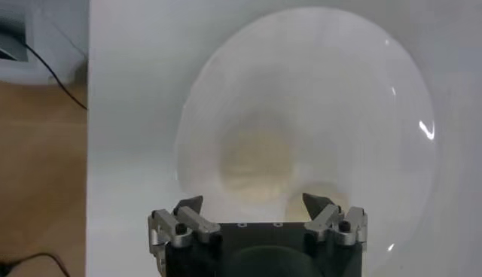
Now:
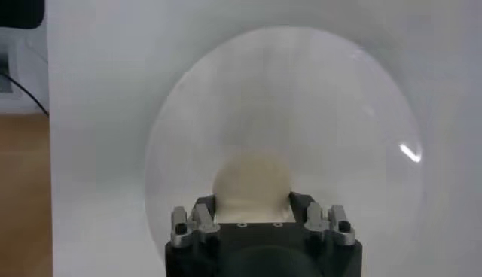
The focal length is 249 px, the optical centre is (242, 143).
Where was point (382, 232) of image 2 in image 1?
[392, 212]
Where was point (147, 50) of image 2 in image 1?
[184, 20]
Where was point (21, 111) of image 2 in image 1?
[35, 81]
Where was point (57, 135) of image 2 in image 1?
[95, 96]
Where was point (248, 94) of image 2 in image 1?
[277, 70]
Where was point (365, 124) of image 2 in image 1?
[385, 107]
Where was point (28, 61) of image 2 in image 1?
[44, 31]
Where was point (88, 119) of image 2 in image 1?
[124, 83]
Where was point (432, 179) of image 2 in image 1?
[443, 165]
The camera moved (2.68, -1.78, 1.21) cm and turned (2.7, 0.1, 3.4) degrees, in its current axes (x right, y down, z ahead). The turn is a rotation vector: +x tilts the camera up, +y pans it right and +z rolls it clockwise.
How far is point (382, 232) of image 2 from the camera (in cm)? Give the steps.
Same point in image 1: (392, 212)
Lens distortion: small
With the camera's turn undone = (392, 212) rotated by (-2.7, -0.1, -3.4) degrees = (398, 216)
Parallax in x = 398 - 382 = 16 px
Pixels from centre = 398 - 242 = 156 px
Depth = (focal length · move right - pixels from centre · move ahead) / parallax = (249 · 2.68 - 156 · 1.21) / 16 = (667.32 - 188.76) / 16 = 478.56 / 16 = 29.9 cm
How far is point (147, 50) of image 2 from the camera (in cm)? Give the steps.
Same point in image 1: (184, 20)
Lens distortion: small
With the camera's turn undone = (184, 20) rotated by (-2.7, -0.1, -3.4) degrees = (178, 38)
Parallax in x = 178 - 147 = 31 px
Pixels from centre = 178 - 242 = -64 px
Depth = (focal length · move right - pixels from centre · move ahead) / parallax = (249 · 2.68 - (-64) · 1.21) / 31 = (667.32 - (-77.44)) / 31 = 744.76 / 31 = 24.0 cm
